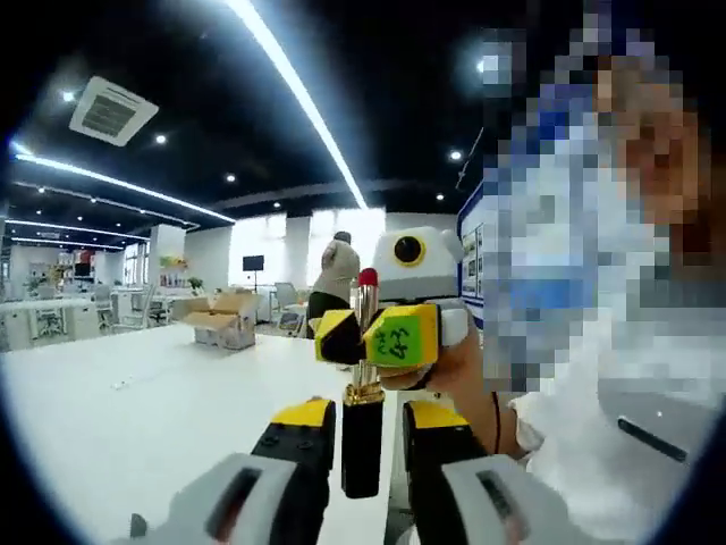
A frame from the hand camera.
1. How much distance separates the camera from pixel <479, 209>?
~3.45 m
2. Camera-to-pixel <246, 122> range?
~2.16 m
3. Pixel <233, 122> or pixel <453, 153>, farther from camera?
Pixel <453, 153>
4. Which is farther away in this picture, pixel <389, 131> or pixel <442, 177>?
Pixel <442, 177>
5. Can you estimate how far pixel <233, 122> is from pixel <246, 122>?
~0.18 m
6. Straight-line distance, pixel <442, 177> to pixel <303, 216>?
~3.28 m
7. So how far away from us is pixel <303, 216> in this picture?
~5.37 m
